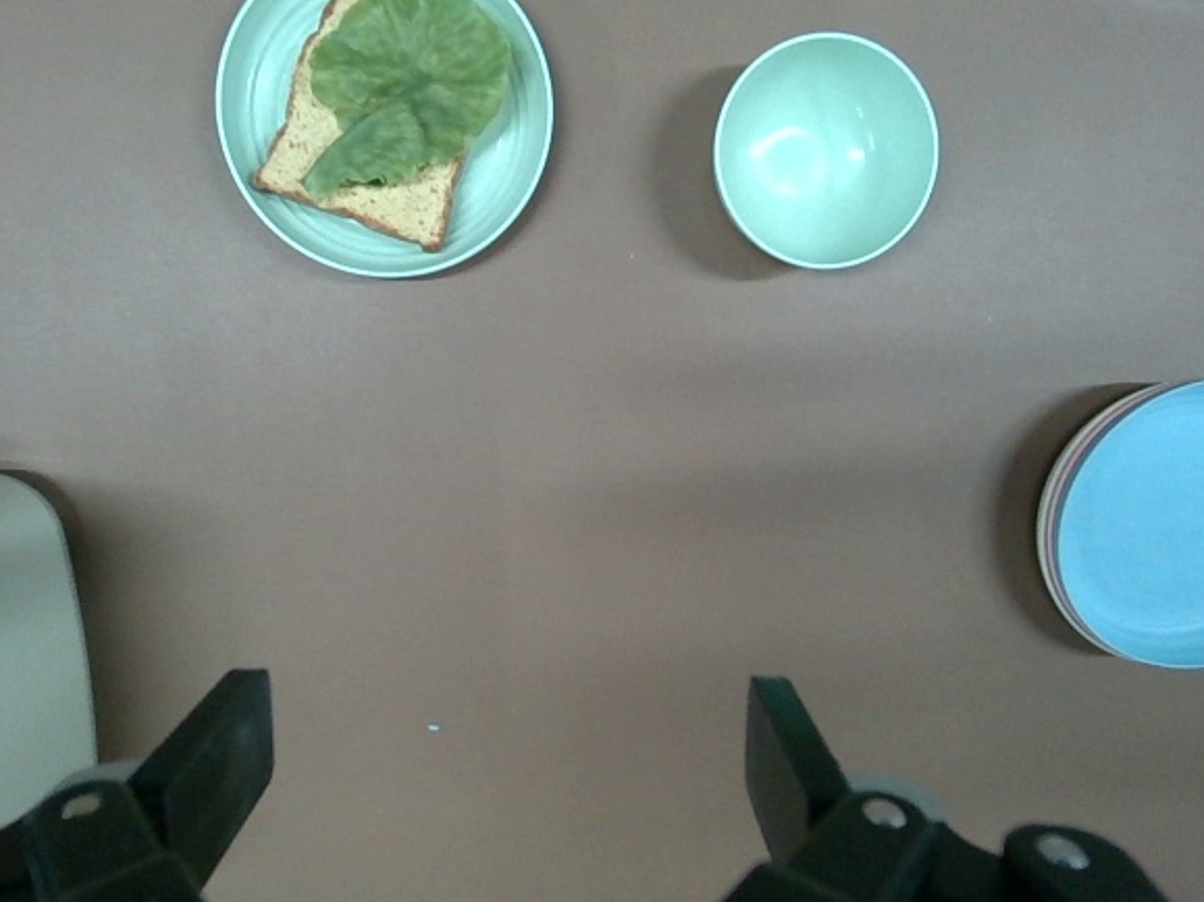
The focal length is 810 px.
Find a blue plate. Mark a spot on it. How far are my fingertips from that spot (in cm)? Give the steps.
Where the fingertips would meet: at (511, 720), depth ≈ 16.4 cm
Blue plate: at (1148, 526), depth ≈ 54.9 cm
Forward = object depth − fingertip depth = 54.9 − 16.4 = 38.5 cm
Right of the fingertips ≈ 41.4 cm
Down from the fingertips ≈ 1.4 cm
Straight-line distance = √(forward² + right² + down²) = √(38.5² + 41.4² + 1.4²) = 56.6 cm
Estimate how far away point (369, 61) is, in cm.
47.0
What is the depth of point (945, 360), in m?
0.542
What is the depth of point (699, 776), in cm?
56.4
